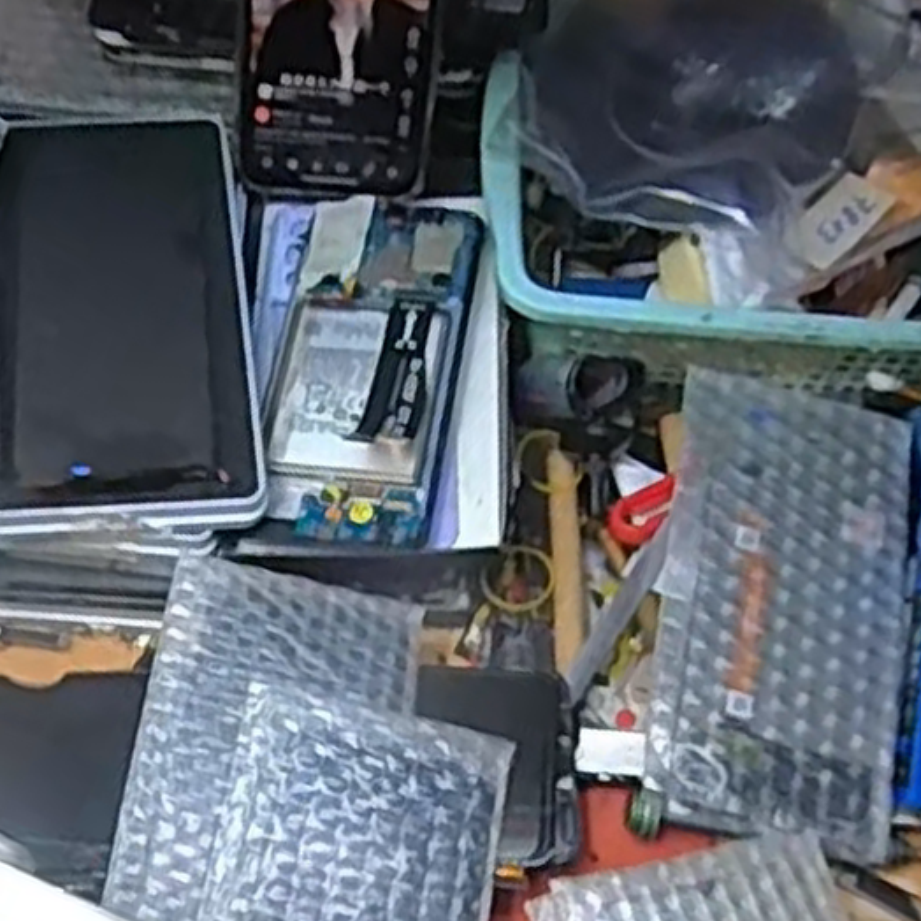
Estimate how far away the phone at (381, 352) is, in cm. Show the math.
Edge pixels: (375, 198), (333, 542)
Physical size across the view ≈ 13.1 cm
Size in pixels = √((375 − 333)² + (542 − 198)²) = 347 px
Focal length ≈ 1260 px
Distance = focal length × physical size / size in pixels = 1260 × 13.1 / 347 = 47.6 cm
